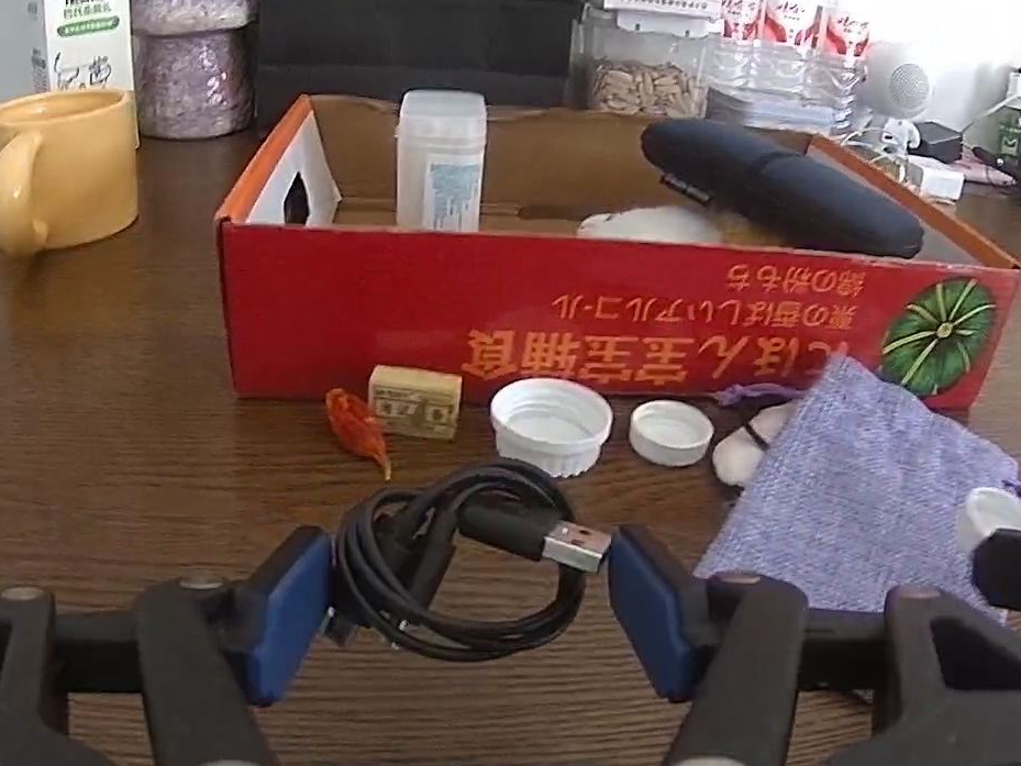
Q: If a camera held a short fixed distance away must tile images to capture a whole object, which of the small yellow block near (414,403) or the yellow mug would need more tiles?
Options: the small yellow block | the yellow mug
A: the yellow mug
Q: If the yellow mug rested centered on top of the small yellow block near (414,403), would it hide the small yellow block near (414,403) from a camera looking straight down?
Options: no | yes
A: yes
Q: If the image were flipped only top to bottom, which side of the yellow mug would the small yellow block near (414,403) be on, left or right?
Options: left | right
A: right
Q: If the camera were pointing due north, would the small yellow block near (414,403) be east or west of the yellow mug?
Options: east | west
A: east
